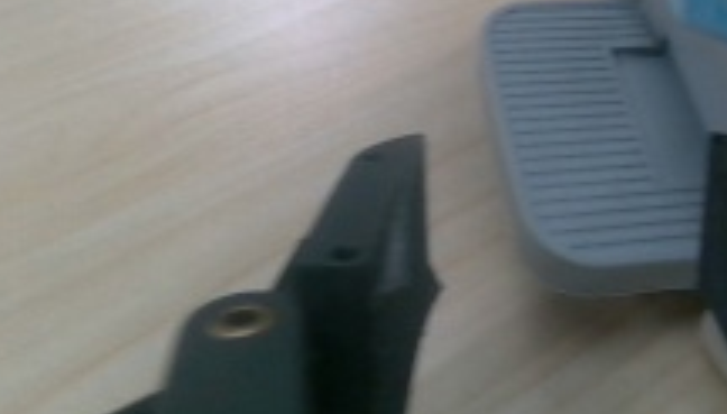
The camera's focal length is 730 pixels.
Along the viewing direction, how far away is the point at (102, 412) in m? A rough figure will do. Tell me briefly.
Roughly 0.14 m.
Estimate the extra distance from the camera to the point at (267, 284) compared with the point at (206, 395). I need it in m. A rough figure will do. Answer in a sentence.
That's about 0.09 m.
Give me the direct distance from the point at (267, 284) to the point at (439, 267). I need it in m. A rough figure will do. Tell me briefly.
Looks like 0.03 m.
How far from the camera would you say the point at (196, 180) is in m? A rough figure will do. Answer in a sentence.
The point at (196, 180) sits about 0.17 m away.
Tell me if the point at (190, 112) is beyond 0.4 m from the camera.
No.
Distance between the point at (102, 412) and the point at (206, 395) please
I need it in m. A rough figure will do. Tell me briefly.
Approximately 0.09 m.
